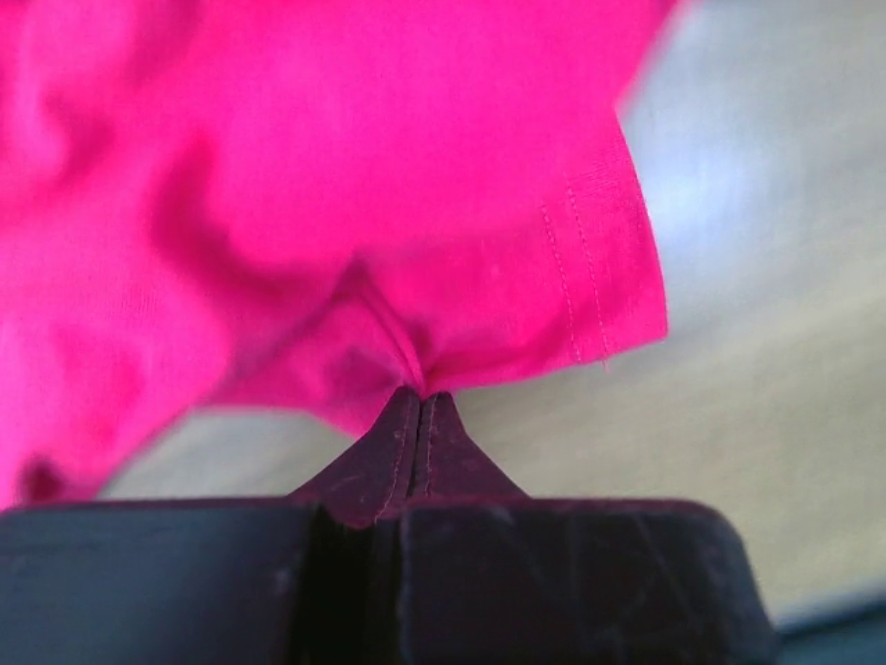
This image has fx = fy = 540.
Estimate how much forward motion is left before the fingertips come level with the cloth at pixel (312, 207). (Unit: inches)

1.2 in.

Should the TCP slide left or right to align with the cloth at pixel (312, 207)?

Left, that's it.

